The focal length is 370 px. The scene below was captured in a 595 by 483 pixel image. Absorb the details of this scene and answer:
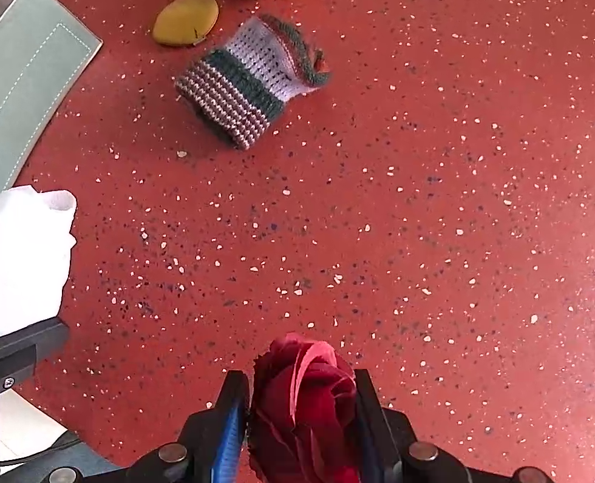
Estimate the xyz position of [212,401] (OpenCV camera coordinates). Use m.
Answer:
(-0.053, 0.098, 0.210)

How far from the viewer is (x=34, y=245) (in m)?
0.104

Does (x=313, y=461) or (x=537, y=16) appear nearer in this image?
(x=313, y=461)

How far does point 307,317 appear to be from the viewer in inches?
8.25

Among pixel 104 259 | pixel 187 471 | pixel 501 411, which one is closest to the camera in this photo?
pixel 187 471

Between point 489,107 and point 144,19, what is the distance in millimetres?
266

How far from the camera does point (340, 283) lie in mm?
210

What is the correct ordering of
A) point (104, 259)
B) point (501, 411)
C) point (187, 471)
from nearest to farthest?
point (187, 471) < point (501, 411) < point (104, 259)

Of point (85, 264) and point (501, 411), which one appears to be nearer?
point (501, 411)

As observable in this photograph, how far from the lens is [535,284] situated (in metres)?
0.195

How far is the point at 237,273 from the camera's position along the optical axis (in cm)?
21.7

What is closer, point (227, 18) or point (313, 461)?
point (313, 461)

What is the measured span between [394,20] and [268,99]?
0.117m

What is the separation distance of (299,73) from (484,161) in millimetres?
121

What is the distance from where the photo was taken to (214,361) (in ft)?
0.699

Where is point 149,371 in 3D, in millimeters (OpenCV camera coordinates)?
(-96, 82, 217)

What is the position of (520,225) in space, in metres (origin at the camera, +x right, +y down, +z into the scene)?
(0.136, -0.014, 0.199)

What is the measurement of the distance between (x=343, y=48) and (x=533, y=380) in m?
0.246

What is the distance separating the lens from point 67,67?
233 millimetres

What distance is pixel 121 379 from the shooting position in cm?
21.9

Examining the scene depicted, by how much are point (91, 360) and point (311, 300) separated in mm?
160

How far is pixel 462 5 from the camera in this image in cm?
21.9

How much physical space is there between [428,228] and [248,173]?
11.1 cm
